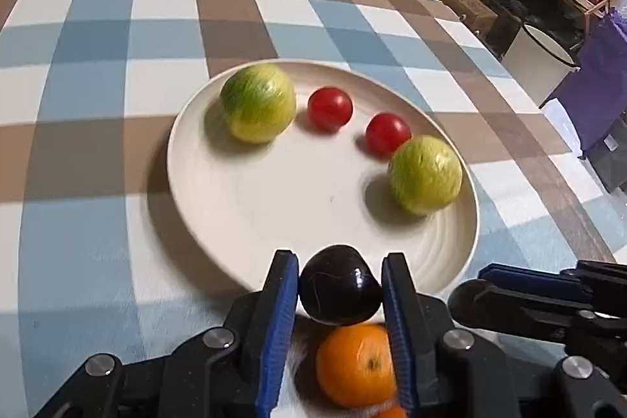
By true physical size, the smaller of the purple bag seen at (622, 55) and the dark purple round fruit seen at (339, 290) is the dark purple round fruit.
If the purple bag seen at (622, 55) were picked up and set down at the plate seen at (307, 191), it would have traveled across the image to the left.
If the robot picked up the purple bag seen at (622, 55), it would carry it to the dark purple round fruit seen at (339, 290) by moving it to the left in the frame.
